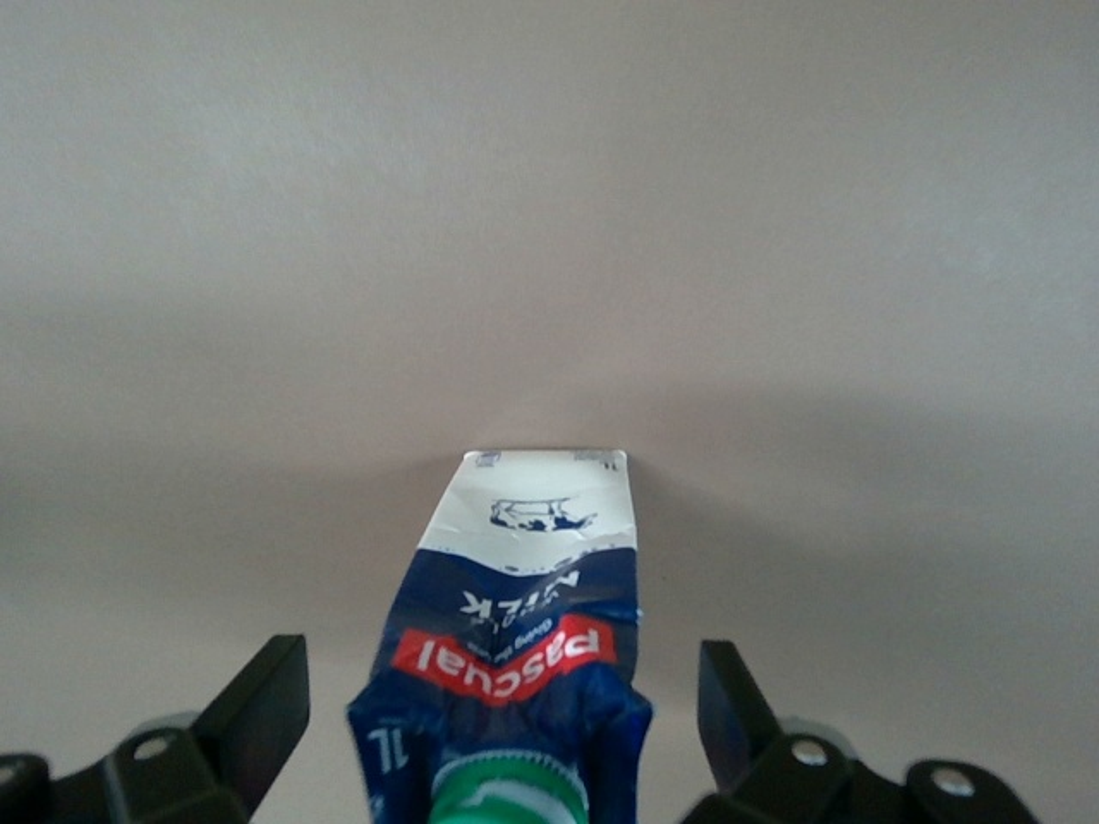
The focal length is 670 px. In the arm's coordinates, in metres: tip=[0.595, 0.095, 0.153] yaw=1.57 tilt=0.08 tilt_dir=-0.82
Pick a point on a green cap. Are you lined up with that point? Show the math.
Green cap: pixel (498, 785)
Where the gripper would land: (510, 656)
Gap right in the image ≈ 0.003 m
Gap up in the image ≈ 0.001 m
Image right, in the arm's axes = (cos(yaw), sin(yaw)) = (cos(1.57), sin(1.57)) = (0.001, 1.000)
Image up, in the arm's axes = (-sin(yaw), cos(yaw)) = (-1.000, 0.001)
Move = gap right * image right + gap up * image up = 0.003 * (0.001, 1.000) + 0.001 * (-1.000, 0.001) = (-0.001, 0.003) m
Target = tip + move = (0.595, 0.095) + (-0.001, 0.003) = (0.594, 0.098) m
Length of the move = sqrt((-0.001)^2 + 0.003^2) = 0.003 m
Lined up (within 0.02 m)? 0.003 < 0.02, so yes
